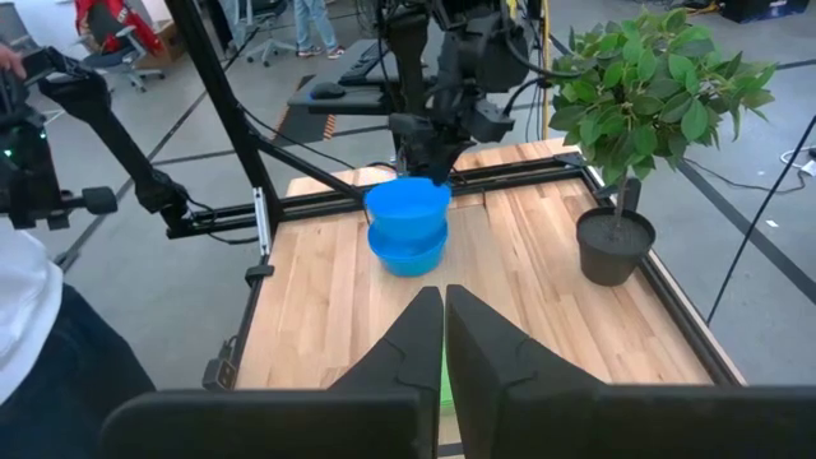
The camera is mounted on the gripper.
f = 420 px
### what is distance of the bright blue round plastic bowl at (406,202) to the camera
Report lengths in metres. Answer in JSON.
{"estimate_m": 0.628}

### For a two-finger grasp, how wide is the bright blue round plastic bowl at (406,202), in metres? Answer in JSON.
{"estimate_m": 0.112}

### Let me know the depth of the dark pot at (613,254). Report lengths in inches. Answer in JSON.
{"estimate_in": 25.6}

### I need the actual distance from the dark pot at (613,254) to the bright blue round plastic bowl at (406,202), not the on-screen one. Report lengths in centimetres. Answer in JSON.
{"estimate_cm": 33.9}

